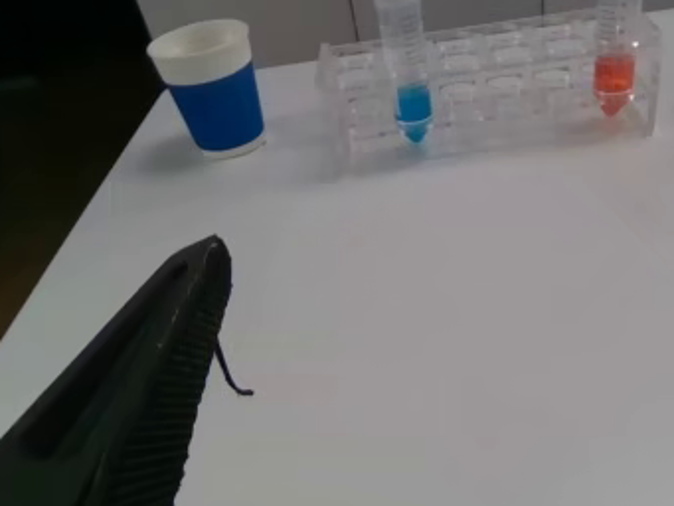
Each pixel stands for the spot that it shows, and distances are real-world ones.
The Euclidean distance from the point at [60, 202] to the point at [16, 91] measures forty-seven inches.
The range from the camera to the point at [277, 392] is thirteen inches.
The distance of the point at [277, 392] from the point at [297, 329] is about two inches.
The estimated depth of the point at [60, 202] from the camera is eighty-nine inches.
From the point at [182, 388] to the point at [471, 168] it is fifteen inches.
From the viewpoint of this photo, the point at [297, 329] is fourteen inches away.
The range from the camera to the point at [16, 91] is one hundred twenty-four inches.
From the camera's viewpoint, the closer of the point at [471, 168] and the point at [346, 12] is the point at [471, 168].
